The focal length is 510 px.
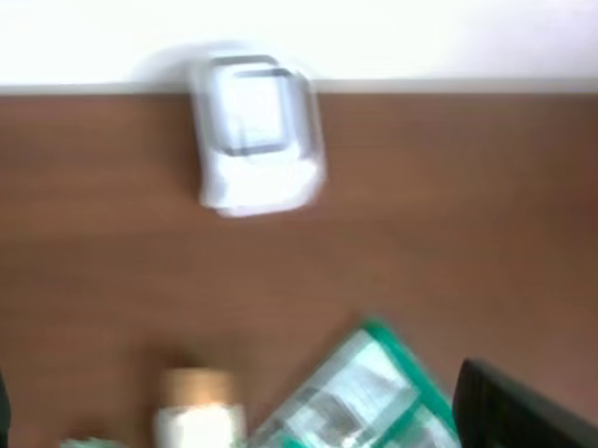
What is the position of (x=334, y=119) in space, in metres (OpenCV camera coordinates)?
(0.037, -0.115, 0.559)

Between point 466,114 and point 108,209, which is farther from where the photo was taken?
point 466,114

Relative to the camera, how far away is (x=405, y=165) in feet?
1.864

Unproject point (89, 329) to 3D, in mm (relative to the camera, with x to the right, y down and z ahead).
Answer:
(-173, 87, 403)

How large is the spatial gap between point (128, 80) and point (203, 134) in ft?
0.382

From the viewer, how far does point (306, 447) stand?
419 mm

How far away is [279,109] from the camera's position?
0.450 metres

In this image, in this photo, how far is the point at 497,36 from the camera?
559 millimetres

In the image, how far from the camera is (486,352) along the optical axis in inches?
20.31

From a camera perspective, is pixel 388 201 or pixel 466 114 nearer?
pixel 388 201

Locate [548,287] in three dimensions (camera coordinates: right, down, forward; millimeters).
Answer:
(261, 66, 569)

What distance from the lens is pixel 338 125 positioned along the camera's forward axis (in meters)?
0.559

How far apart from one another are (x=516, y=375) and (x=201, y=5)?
45.1 cm

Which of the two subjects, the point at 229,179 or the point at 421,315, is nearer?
the point at 229,179

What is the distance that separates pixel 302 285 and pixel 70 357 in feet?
0.696

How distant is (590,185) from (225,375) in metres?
0.493

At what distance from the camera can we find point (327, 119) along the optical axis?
0.557 m

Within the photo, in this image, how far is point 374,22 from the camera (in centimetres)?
49.2

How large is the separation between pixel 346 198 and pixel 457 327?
0.540ft

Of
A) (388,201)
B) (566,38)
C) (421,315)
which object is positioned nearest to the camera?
(421,315)

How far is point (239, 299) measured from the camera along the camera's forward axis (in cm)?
45.4

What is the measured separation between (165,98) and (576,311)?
483 mm

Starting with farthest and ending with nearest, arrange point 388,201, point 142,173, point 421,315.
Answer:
point 388,201
point 421,315
point 142,173
